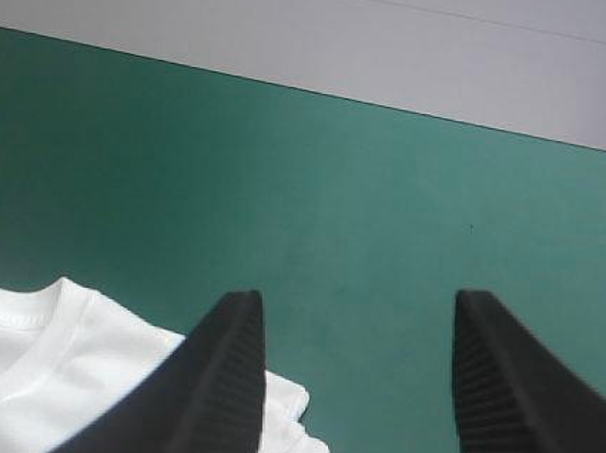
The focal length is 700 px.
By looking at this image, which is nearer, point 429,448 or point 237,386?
point 237,386

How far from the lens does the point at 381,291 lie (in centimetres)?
54.9

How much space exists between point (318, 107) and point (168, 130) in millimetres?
148

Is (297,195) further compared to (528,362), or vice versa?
(297,195)

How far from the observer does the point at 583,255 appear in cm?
58.9

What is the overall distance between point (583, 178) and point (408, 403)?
0.304 meters

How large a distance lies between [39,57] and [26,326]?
0.324 m

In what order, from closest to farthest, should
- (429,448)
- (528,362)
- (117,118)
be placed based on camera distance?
1. (528,362)
2. (429,448)
3. (117,118)

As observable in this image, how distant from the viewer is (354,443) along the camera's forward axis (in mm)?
467

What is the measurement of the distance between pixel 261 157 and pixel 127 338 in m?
0.212

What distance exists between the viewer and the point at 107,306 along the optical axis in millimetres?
512

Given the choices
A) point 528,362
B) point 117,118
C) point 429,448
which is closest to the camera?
point 528,362

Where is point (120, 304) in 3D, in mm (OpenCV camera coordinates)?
(-130, 55, 524)

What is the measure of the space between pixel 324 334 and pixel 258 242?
0.097m

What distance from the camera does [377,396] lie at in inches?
19.29

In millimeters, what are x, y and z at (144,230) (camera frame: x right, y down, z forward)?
(-125, 2, 572)

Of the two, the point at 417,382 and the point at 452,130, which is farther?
the point at 452,130

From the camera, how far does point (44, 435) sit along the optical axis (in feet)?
1.492

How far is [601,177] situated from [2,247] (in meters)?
0.523

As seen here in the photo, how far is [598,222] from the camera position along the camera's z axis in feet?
2.027

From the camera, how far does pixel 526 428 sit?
0.264ft

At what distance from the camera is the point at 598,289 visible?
566 millimetres

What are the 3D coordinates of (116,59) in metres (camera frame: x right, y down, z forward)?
(-0.191, -0.172, 0.723)
